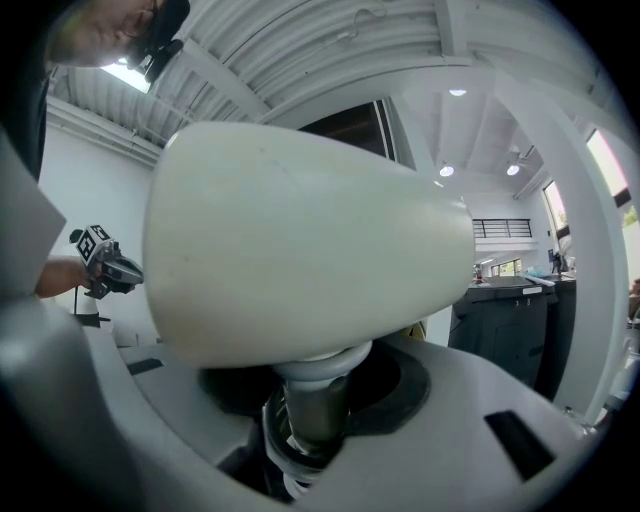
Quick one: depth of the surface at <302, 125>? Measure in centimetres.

111.0 cm

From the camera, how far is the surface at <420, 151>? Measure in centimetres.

60.0 cm

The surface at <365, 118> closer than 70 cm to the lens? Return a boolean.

False

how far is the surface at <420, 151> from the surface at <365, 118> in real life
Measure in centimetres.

86.2 cm

